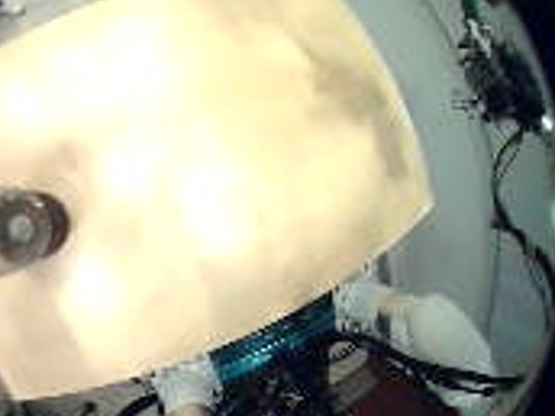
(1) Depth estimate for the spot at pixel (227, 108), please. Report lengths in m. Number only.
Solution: 0.440
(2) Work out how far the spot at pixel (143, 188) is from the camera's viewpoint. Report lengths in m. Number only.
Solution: 0.360
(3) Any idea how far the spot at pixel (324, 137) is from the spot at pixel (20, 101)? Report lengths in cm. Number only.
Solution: 61.4
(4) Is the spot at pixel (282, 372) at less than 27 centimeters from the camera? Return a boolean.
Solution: False
